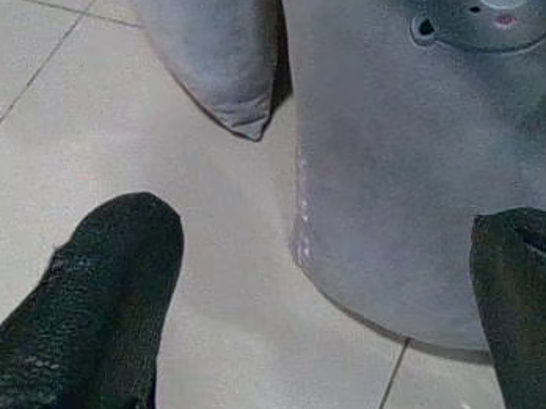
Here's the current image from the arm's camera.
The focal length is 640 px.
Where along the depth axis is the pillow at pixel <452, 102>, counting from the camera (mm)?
That's 373 millimeters.
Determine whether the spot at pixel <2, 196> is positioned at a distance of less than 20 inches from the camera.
No
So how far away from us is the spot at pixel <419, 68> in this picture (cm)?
Estimated at 37.2 centimeters.
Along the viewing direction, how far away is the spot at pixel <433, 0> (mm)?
346 millimeters.
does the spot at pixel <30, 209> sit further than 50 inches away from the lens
No
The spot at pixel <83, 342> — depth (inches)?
It's about 2.6 inches away.
